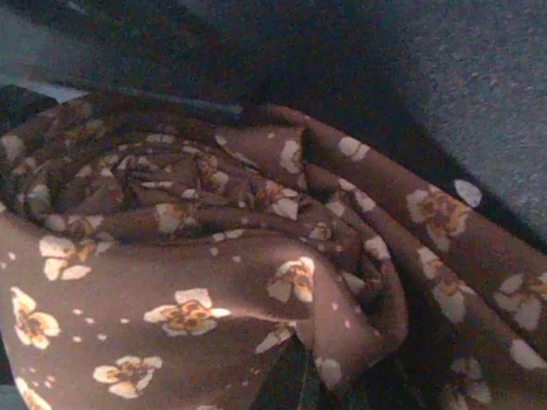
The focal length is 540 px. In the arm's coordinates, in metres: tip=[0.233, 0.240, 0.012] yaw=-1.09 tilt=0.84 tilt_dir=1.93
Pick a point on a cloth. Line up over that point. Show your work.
Cloth: at (165, 242)
Spot straight below the gripper: (374, 338)
Offset right in the picture ≈ -0.010 m
Offset up in the picture ≈ 0.028 m
Picture right, in the arm's axes = (cos(yaw), sin(yaw)) = (cos(-1.09), sin(-1.09)) = (0.462, -0.887)
Picture up, in the arm's axes = (-sin(yaw), cos(yaw)) = (0.887, 0.462)
Move = offset right × picture right + offset up × picture up = -0.010 × (0.462, -0.887) + 0.028 × (0.887, 0.462) = (0.020, 0.022) m
New position = tip + move = (0.233, 0.240) + (0.020, 0.022) = (0.253, 0.262) m
Distance to move = √(0.020² + 0.022²) = 0.030 m
Lined up before the move (within 0.02 m)? 0.030 ≥ 0.02, so no
